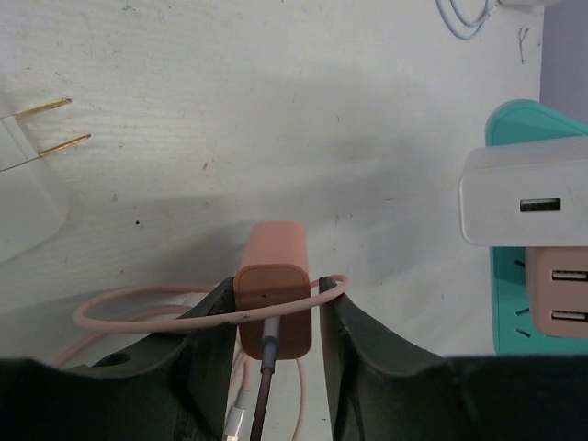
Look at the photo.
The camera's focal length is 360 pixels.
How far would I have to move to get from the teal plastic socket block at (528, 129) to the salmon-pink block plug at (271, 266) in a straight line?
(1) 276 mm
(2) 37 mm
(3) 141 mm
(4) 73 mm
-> (3)
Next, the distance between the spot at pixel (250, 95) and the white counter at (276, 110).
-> 18 mm
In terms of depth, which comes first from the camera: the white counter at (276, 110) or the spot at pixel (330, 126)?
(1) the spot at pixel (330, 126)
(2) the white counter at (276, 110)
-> (2)
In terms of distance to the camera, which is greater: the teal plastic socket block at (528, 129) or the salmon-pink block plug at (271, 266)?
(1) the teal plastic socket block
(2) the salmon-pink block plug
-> (1)
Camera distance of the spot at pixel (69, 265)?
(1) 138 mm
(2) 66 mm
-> (1)
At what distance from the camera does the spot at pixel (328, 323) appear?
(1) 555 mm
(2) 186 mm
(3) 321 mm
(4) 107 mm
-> (4)
